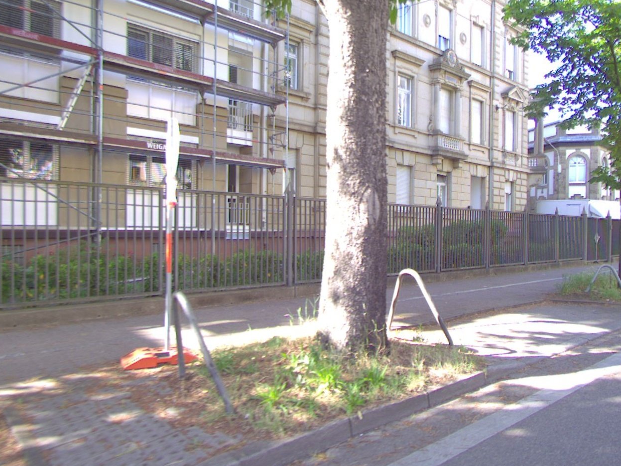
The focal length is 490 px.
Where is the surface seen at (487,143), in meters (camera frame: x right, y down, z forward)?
(9.28, -4.53, 25.51)

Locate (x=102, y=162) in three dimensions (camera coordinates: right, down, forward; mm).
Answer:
(-5444, -1781, 13248)

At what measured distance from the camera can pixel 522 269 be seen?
15.9 meters

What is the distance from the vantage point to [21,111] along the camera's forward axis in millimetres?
12037

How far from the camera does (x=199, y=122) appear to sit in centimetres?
1502

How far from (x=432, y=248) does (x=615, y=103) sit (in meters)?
5.93

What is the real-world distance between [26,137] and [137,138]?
9.52ft

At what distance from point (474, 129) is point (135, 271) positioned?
70.0ft

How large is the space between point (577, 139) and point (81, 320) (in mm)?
38240

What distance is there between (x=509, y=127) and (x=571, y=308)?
19994 millimetres

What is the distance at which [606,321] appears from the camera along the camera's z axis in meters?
8.29

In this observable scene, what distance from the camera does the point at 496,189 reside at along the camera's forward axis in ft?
85.2

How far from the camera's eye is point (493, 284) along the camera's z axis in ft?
39.7

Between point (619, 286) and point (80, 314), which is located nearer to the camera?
point (80, 314)

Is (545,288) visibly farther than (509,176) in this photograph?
No

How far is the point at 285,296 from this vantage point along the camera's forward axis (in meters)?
9.66

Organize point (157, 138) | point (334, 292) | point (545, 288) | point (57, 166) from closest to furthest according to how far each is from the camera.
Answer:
point (334, 292)
point (545, 288)
point (57, 166)
point (157, 138)

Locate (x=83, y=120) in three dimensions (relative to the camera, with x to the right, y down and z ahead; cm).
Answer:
(-579, -277, 1295)

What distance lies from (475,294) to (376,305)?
288 centimetres

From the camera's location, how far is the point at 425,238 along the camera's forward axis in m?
12.9

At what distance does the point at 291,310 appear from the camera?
26.9 ft

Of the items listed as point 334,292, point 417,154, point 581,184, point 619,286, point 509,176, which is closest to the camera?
point 334,292

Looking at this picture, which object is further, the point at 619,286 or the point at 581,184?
the point at 581,184
